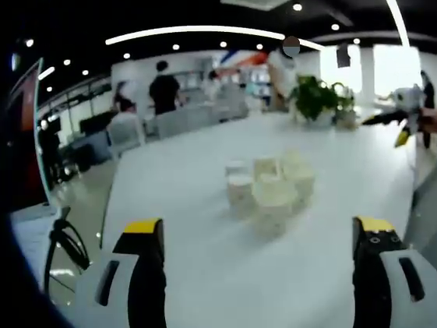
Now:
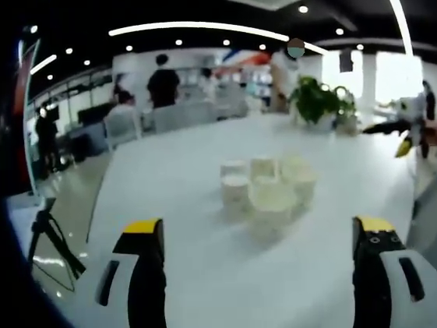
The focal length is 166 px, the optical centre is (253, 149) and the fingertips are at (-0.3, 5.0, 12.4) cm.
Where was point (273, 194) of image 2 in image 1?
[276, 191]
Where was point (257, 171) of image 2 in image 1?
[260, 169]
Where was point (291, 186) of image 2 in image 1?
[292, 183]
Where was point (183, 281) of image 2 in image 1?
[186, 281]
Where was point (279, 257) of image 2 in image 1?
[282, 251]
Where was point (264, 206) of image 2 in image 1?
[267, 203]
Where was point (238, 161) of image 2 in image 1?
[241, 162]
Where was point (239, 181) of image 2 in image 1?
[242, 181]
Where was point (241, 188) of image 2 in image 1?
[245, 186]
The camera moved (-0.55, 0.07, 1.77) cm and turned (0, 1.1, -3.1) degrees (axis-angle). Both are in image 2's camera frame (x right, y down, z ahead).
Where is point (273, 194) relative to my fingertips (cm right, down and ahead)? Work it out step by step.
In image 1: (276, 191)
Lens distortion: small
Without the rotation = (276, 191) rotated by (0, -1.1, 3.1) degrees = (270, 192)
Parallax in x = 270 - 273 = -3 px, too small to triangulate
Depth ≈ 27.1 cm
Right of the camera ≈ 3.5 cm
Down from the camera ≈ 7.6 cm
Offset = (right, down, depth) - fingertips = (3.5, 7.6, 27.1) - (-0.3, 5.0, 12.4) = (3.8, 2.6, 14.7) cm
Is that point where the fingertips would close? no
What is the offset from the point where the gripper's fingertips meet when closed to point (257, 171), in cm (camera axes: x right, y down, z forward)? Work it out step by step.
In image 1: (260, 169)
Lens distortion: small
Without the rotation = (260, 169) rotated by (0, -1.1, 3.1) degrees = (256, 169)
Parallax in y = 169 - 171 = -2 px, too small to triangulate
Depth ≈ 38.7 cm
Right of the camera = (x - centre x) · depth / focal length = (257 - 253) · 38.7 / 166 = 0.9 cm
Down from the camera = (y - centre y) · depth / focal length = (171 - 149) · 38.7 / 166 = 5.1 cm
Offset = (right, down, depth) - fingertips = (0.9, 5.1, 38.7) - (-0.3, 5.0, 12.4) = (1.2, 0.1, 26.3) cm
Is that point where the fingertips would close? no
